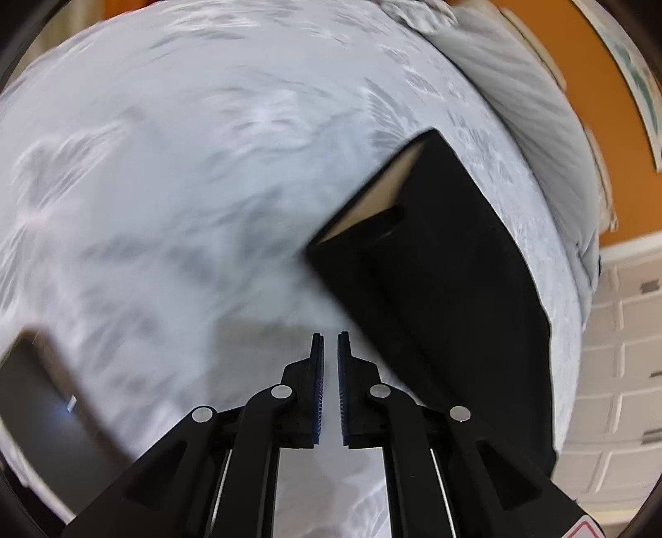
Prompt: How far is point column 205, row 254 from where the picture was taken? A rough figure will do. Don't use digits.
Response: Eleven centimetres

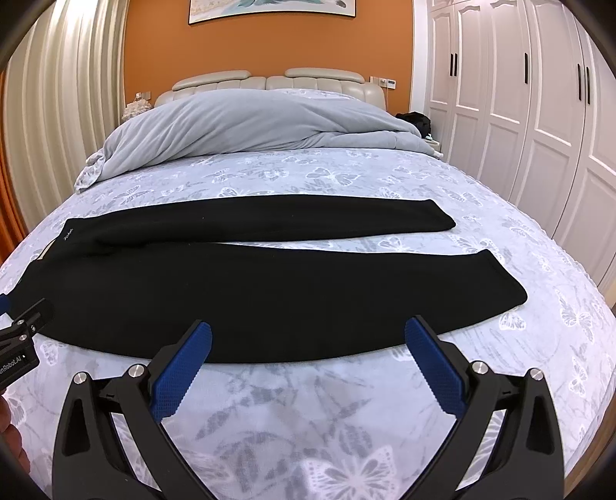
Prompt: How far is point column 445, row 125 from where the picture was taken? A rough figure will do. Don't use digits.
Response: One hundred forty-nine centimetres

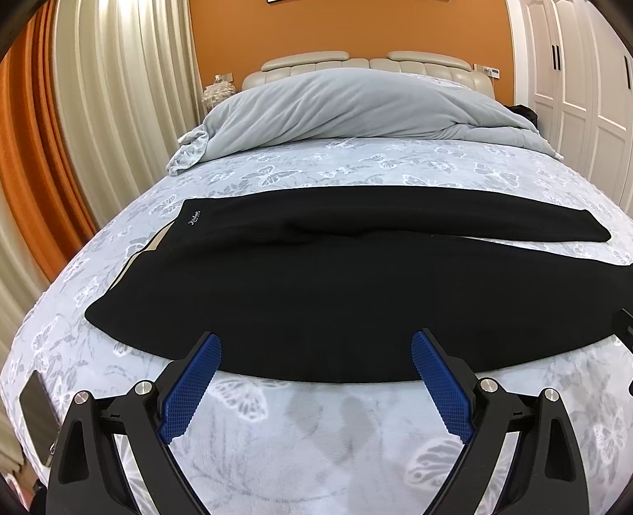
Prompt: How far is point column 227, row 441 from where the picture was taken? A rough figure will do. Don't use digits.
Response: Fourteen centimetres

